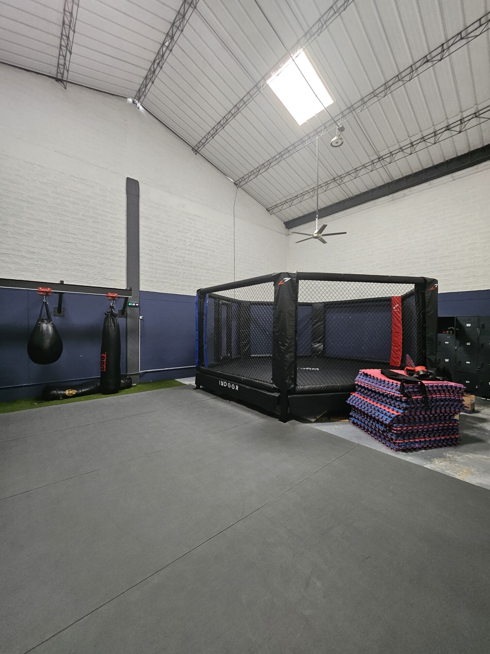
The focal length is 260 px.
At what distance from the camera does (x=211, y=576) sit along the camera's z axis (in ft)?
3.93

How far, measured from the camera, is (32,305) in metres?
4.45

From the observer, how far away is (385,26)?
3.90m

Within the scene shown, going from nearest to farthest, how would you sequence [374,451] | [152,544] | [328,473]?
[152,544]
[328,473]
[374,451]

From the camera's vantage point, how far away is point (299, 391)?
10.6ft

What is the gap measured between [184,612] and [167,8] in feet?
22.9

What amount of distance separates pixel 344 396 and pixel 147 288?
4.60 meters

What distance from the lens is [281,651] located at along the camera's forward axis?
3.02 ft

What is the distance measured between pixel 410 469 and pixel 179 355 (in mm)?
5090

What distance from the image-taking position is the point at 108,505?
169cm

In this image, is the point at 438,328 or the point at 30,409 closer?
the point at 30,409

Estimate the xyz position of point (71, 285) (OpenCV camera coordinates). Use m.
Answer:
(-3.04, -0.73, 4.61)

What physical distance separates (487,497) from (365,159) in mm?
6767

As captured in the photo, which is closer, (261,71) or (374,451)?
(374,451)

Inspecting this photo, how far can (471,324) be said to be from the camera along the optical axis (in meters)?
4.59

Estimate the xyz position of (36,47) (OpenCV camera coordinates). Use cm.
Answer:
(-345, -462, 435)

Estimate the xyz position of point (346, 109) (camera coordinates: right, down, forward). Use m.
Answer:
(1.98, -4.22, 5.11)

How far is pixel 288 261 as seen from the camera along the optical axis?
359 inches

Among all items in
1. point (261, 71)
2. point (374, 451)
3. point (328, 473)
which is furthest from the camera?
point (261, 71)

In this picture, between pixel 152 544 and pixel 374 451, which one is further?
pixel 374 451

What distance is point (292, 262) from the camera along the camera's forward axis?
902 centimetres

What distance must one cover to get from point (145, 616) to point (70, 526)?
0.77m

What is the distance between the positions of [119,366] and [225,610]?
428cm
